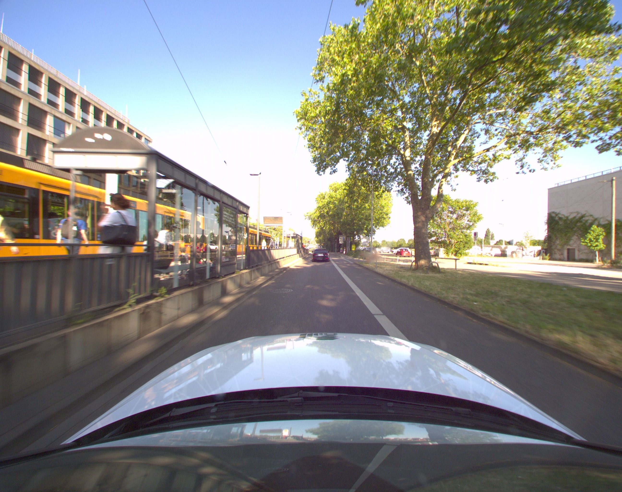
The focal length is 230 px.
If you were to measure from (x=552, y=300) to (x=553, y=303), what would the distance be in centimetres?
43

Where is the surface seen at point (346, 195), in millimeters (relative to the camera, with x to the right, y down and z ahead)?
(2678, -4224, 20246)

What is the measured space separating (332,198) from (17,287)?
3938cm

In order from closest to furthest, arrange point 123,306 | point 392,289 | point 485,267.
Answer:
point 123,306 → point 392,289 → point 485,267

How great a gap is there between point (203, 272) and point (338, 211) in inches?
1273

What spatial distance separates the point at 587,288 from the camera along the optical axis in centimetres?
773

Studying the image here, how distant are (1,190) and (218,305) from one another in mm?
6552

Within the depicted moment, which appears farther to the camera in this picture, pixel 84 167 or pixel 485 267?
pixel 485 267

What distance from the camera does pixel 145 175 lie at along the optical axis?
4198mm

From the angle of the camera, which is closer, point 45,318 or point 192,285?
point 45,318

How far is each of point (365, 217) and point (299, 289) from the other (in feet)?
98.7

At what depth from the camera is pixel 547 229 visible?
4740 cm

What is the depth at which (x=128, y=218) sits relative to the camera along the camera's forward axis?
11.6 ft

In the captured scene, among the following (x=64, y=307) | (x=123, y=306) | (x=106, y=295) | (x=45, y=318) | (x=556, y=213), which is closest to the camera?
(x=45, y=318)

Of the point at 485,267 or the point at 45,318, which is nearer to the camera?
the point at 45,318

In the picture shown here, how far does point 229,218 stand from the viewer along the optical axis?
759 centimetres

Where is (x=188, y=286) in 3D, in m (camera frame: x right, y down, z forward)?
(-2.88, 0.94, 5.27)

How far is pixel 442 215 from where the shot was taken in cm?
3391

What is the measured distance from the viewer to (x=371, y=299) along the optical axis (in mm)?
6691

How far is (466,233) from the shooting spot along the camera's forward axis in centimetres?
3520

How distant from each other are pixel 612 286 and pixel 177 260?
14.3 meters

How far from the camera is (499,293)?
671 centimetres

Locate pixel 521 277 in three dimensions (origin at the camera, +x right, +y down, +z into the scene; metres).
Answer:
(9.32, 1.48, 10.54)
